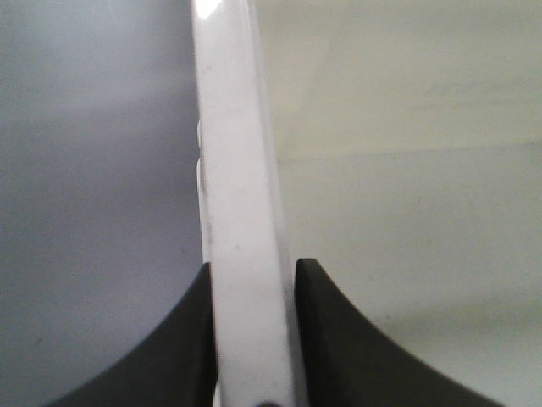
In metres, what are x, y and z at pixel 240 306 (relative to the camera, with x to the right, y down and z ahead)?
(-0.004, 0.026, 0.090)

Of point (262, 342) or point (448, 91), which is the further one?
point (448, 91)

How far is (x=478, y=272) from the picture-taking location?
12.86 inches

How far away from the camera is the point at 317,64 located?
210 mm

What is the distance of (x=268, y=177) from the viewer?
10.0cm

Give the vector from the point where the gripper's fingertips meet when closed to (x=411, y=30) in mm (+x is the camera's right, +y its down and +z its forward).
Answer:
(68, -100, 72)

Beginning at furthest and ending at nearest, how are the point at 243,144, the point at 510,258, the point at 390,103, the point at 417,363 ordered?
the point at 510,258 → the point at 390,103 → the point at 243,144 → the point at 417,363

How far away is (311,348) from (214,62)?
0.074 m

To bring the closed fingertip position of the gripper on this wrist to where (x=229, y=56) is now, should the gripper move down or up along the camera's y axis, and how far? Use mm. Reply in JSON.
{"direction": "up", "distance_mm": 63}

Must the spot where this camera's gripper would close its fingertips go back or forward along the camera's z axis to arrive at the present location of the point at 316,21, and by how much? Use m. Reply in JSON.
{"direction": "forward", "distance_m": 0.058}

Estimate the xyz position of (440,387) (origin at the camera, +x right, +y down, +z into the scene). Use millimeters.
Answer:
(27, 30, 63)

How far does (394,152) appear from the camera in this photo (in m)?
0.354

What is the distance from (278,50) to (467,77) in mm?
129

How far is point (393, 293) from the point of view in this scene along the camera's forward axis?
0.313 meters

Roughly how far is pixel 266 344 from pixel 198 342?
0.015 m

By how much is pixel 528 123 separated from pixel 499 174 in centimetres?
4.8

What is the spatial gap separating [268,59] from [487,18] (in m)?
0.102

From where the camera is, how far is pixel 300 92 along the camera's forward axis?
0.778ft

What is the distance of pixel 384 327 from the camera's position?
30.3 cm

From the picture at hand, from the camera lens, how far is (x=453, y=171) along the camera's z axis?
356 millimetres

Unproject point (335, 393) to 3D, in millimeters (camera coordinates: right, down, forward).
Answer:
(13, 35, 71)

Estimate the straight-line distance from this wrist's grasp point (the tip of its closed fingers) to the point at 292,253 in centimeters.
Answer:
20.1

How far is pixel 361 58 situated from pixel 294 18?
5.1 centimetres

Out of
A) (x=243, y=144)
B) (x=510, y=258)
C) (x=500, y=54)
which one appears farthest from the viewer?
(x=510, y=258)

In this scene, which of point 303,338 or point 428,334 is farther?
point 428,334

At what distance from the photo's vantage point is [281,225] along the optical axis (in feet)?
0.314
